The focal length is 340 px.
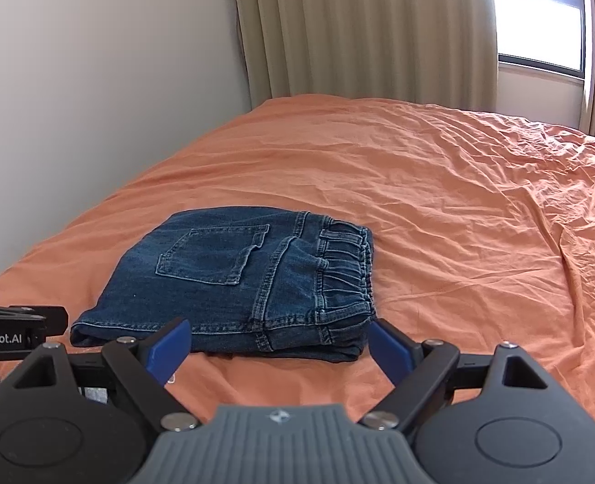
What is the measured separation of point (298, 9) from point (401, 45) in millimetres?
591

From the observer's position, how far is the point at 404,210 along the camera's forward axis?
0.50 m

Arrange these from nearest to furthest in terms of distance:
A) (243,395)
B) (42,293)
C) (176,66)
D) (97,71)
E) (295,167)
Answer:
(243,395), (42,293), (295,167), (97,71), (176,66)

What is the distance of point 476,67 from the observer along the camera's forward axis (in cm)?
126.6

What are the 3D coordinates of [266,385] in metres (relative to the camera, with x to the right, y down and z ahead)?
(-0.028, 0.131, 0.292)

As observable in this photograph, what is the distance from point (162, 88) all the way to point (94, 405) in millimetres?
1562

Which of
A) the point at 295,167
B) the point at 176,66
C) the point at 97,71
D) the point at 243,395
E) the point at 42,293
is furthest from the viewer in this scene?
the point at 176,66

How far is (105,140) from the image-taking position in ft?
3.65

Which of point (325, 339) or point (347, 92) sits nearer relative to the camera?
point (325, 339)

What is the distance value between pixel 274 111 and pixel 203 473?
1094mm

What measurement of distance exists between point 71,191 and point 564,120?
2258 mm

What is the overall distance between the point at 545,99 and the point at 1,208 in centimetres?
233.7

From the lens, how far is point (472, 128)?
784 mm

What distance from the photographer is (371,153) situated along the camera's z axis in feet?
2.23

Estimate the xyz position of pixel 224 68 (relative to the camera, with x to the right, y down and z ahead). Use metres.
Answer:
(-0.396, -0.956, 1.682)

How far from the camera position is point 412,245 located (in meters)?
0.44

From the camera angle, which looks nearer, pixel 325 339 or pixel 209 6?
pixel 325 339

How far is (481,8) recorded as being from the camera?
1.11 m

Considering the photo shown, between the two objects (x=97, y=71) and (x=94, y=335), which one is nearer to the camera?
(x=94, y=335)

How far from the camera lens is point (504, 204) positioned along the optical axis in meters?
0.49

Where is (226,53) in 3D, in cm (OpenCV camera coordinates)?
(-39.1, -105.6, 167.3)

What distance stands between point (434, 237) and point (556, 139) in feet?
2.08

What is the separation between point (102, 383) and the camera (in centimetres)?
7.8
